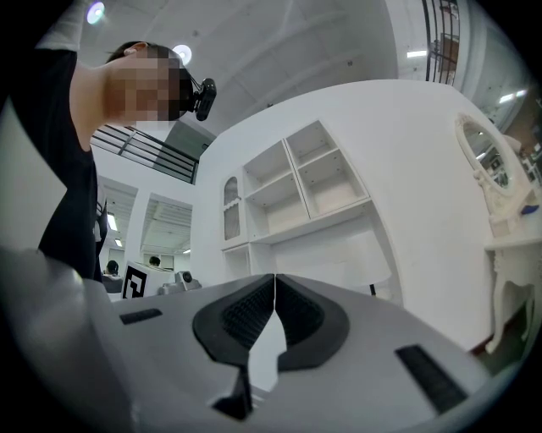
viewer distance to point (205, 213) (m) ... 1.70
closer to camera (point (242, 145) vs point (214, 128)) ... point (242, 145)
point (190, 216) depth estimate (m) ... 2.36
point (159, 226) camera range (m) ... 2.40
